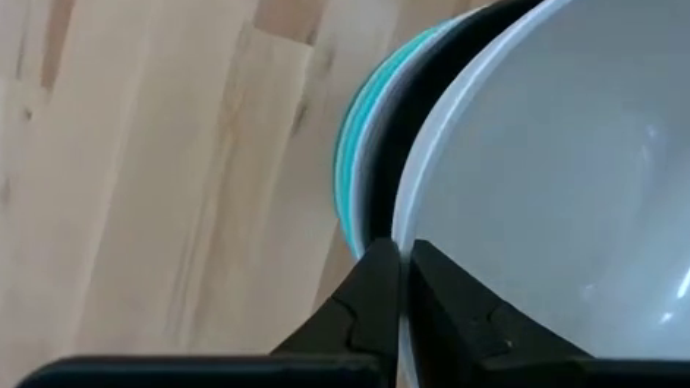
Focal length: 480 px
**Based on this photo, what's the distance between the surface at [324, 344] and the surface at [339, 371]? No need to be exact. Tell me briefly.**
It comes to 1 in.

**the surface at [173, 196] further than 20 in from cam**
no

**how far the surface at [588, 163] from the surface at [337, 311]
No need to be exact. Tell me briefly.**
4 in or so.

